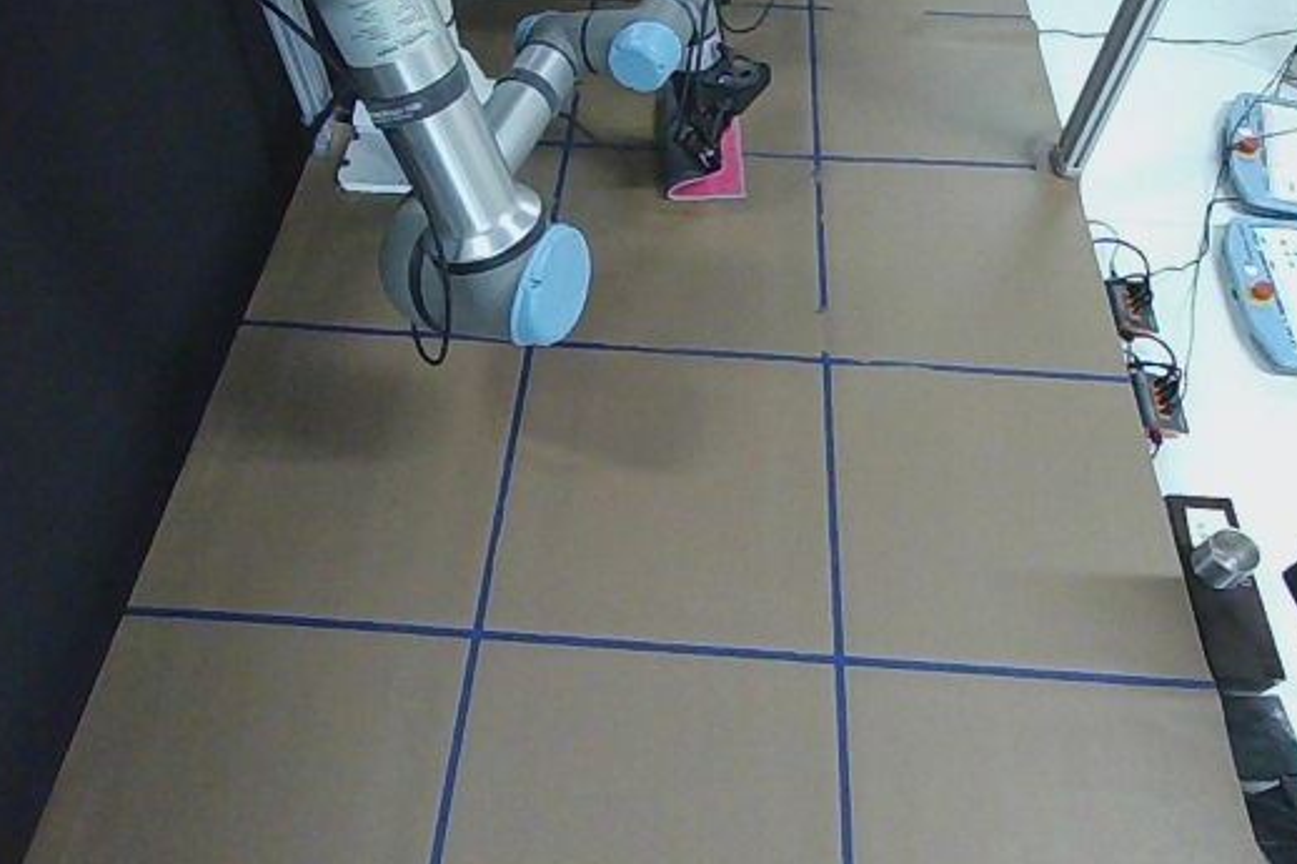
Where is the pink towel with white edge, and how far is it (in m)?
(729, 181), 1.411 m
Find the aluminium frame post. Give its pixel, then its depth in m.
(1132, 41), 1.234 m
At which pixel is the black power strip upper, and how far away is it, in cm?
(1130, 296), 137.7 cm
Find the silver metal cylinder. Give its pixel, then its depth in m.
(1223, 559), 1.082 m
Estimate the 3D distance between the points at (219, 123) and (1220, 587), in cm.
146.4
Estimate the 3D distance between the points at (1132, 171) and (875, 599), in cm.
99.9
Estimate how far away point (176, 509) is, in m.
1.111
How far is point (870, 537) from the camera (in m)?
1.089
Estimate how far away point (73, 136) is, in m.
1.009
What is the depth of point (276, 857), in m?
0.896
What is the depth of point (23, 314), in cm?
95.2
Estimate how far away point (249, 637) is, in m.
1.022
